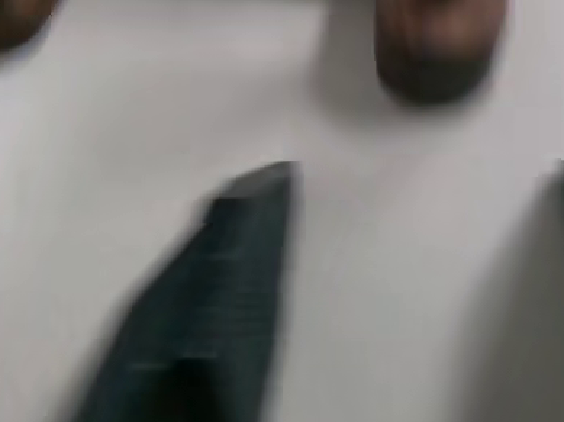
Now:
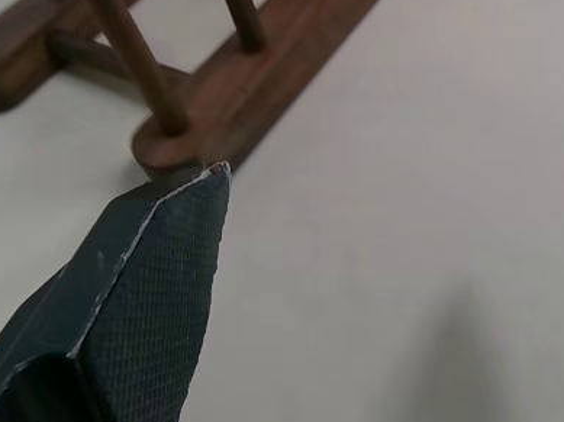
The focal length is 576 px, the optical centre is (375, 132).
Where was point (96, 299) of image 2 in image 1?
on the gripper
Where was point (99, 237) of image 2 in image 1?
on the gripper
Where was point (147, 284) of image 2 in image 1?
on the gripper
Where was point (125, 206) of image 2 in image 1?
on the gripper
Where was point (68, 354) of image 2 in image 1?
on the gripper
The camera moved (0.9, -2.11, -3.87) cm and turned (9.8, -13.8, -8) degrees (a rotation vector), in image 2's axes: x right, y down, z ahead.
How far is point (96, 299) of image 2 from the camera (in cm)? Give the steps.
Match in image 1: it moves with the camera, so can't triangulate
Depth ≈ 6.0 cm
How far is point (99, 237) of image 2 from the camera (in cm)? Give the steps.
Match in image 1: it moves with the camera, so can't triangulate
Depth ≈ 6.9 cm
